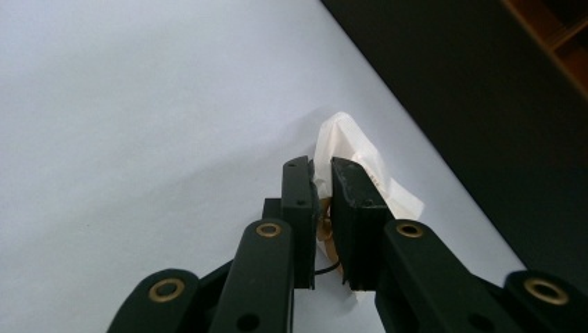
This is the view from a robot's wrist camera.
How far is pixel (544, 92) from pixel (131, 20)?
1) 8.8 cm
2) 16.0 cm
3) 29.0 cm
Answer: 2) 16.0 cm
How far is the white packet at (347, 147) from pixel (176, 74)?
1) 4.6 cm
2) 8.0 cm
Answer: 2) 8.0 cm
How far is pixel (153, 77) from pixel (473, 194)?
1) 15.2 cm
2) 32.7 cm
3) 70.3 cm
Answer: 1) 15.2 cm
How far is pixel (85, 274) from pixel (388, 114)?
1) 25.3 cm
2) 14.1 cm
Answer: 2) 14.1 cm
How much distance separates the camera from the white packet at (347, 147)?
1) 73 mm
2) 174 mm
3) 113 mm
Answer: 3) 113 mm
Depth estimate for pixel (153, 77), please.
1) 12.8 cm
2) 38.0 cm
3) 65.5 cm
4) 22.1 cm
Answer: 1) 12.8 cm
